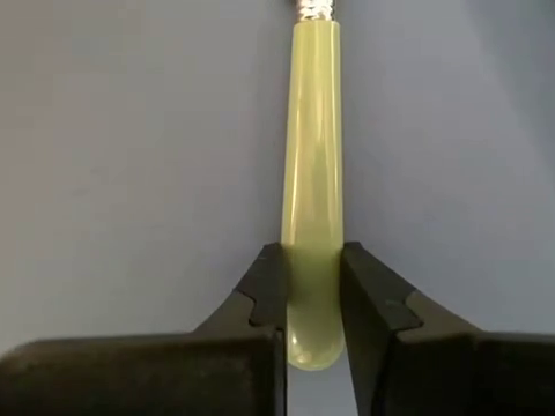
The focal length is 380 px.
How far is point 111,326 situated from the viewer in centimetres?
10.2

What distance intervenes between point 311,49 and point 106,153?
6.1 cm

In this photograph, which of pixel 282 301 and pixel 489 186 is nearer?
pixel 282 301

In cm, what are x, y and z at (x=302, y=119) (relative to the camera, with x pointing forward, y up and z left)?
(9.6, 2.3, -0.6)

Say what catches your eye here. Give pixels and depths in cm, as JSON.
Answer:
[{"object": "green-handled utensil", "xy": [313, 139], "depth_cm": 9.6}]

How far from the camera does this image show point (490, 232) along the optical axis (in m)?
0.099

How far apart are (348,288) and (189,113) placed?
2.40 inches

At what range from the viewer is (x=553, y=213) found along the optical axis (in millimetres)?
99

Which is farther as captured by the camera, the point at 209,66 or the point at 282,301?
the point at 209,66

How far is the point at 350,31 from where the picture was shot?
0.099 m

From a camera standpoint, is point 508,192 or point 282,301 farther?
point 508,192

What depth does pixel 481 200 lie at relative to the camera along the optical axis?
0.099m

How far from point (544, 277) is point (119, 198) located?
0.377 ft

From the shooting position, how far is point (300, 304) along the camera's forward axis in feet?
0.308

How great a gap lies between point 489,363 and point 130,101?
0.098 metres

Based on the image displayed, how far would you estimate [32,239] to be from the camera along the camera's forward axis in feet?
0.333

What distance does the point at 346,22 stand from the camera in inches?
3.89

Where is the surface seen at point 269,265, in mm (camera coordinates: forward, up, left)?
(88, -13, 2)
